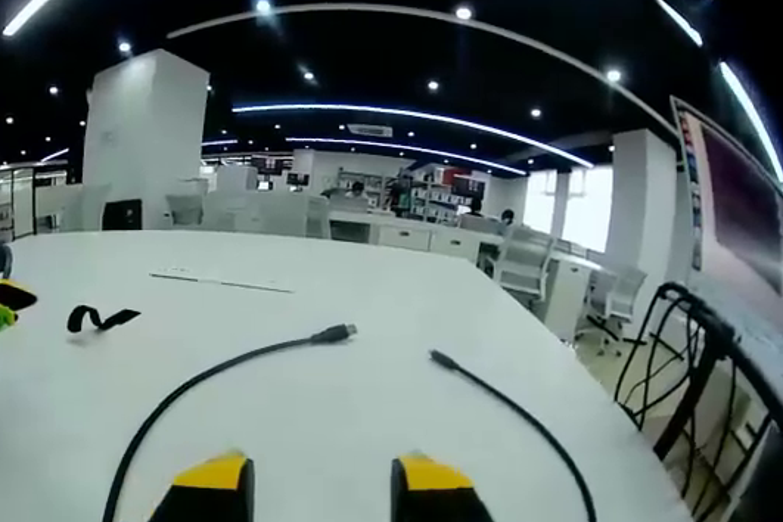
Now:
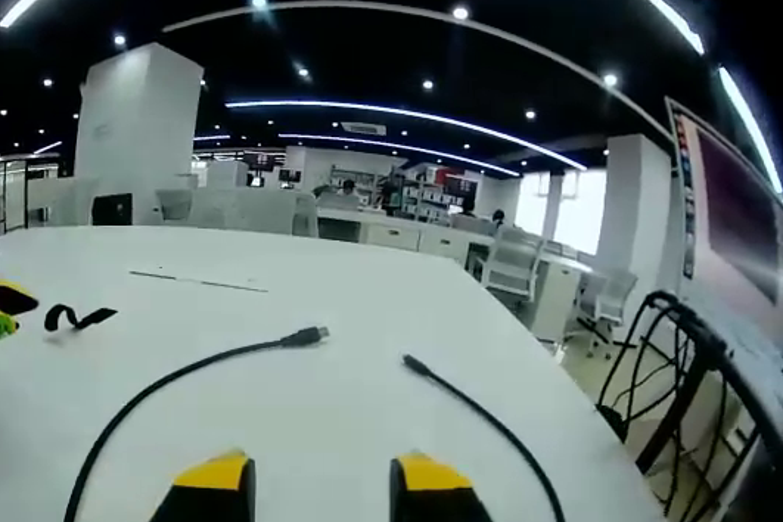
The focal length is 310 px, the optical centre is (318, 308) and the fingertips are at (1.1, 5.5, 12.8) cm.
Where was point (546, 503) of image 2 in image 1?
[573, 484]
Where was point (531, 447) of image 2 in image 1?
[556, 434]
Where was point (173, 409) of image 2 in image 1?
[206, 404]
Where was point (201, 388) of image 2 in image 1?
[236, 385]
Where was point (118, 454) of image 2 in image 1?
[155, 451]
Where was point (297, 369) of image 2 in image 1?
[324, 366]
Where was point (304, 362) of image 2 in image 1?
[332, 358]
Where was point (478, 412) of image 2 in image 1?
[506, 403]
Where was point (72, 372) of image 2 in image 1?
[97, 371]
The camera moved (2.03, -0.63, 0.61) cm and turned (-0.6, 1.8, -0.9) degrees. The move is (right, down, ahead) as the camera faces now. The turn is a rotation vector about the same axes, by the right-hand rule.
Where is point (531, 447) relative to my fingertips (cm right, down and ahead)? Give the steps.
Same point in image 1: (556, 434)
Lens distortion: too large to triangulate
Depth ≈ 19.5 cm
Right of the camera ≈ 17.8 cm
Down from the camera ≈ 11.6 cm
From the fingertips = (right, down, depth) − fingertips = (17.8, 11.6, 19.5) − (1.1, 5.5, 12.8) = (16.7, 6.1, 6.7) cm
Between the fingers? no
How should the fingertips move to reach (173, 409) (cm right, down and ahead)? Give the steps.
Same point in image 1: (206, 404)
Lens distortion: too large to triangulate
Depth ≈ 21.5 cm
Right of the camera ≈ -11.4 cm
Down from the camera ≈ 7.9 cm
From the fingertips = (right, down, depth) − fingertips = (-11.4, 7.9, 21.5) − (1.1, 5.5, 12.8) = (-12.5, 2.4, 8.7) cm
Between the fingers? no
